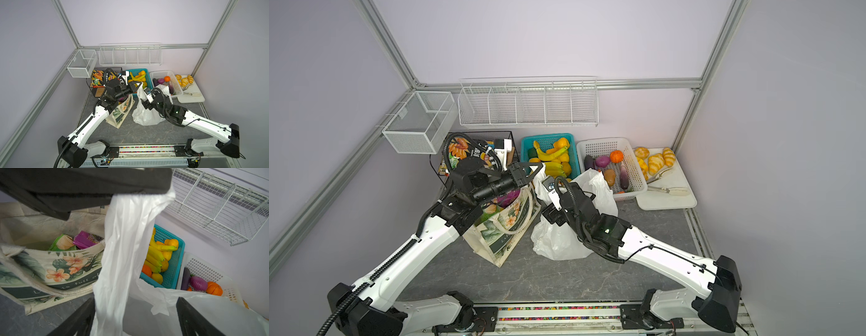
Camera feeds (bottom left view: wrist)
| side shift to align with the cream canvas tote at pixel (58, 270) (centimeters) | 16 to the left |
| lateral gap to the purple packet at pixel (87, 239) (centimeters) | 14 to the left |
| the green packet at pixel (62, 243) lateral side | left |
